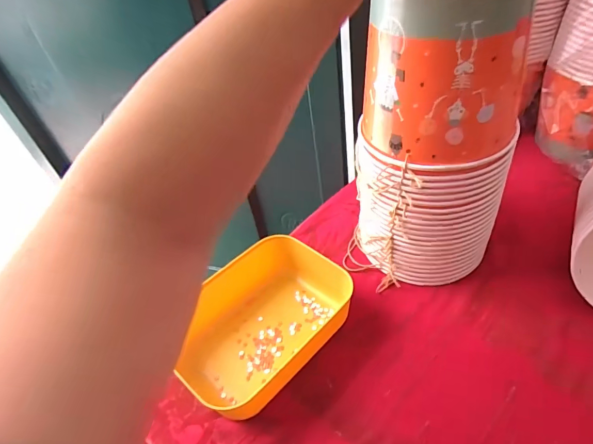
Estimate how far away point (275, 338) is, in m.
0.391
